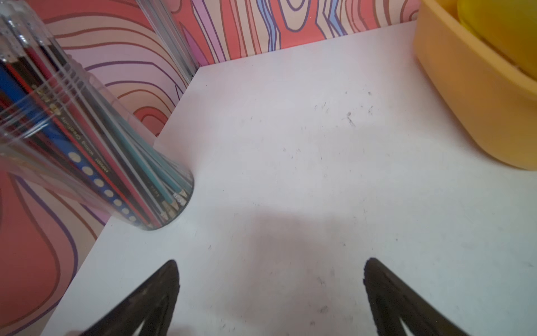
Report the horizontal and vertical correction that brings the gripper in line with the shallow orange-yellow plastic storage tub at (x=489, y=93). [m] right by 0.161, then up by 0.070
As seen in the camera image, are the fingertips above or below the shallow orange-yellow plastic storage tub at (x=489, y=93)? below
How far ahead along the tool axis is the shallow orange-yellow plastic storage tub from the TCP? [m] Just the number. 0.081
